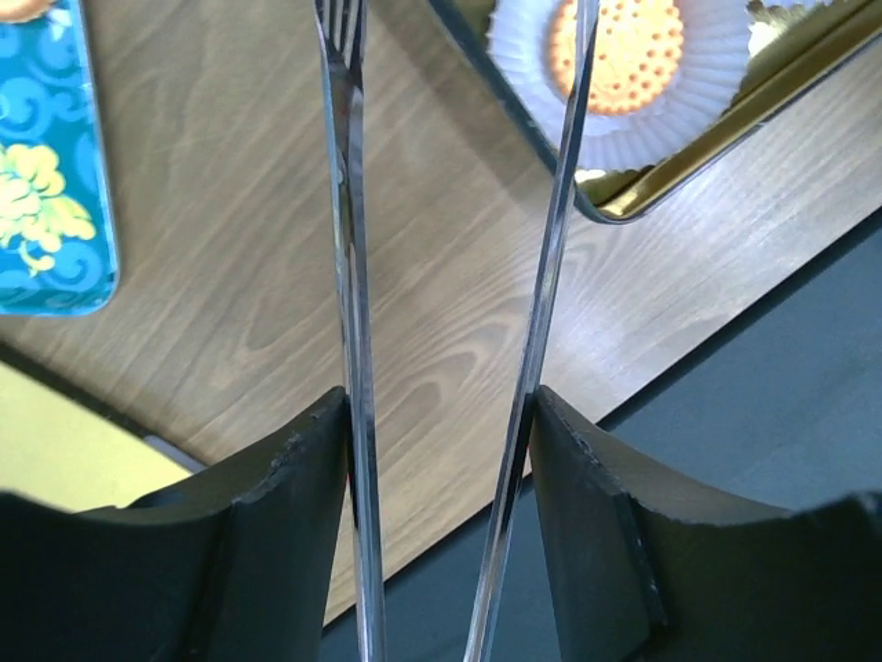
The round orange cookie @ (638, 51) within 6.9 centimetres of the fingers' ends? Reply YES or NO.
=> NO
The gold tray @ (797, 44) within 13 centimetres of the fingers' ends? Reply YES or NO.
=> NO
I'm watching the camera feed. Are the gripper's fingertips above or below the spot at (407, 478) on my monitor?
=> above
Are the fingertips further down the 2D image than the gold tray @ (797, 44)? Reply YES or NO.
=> YES
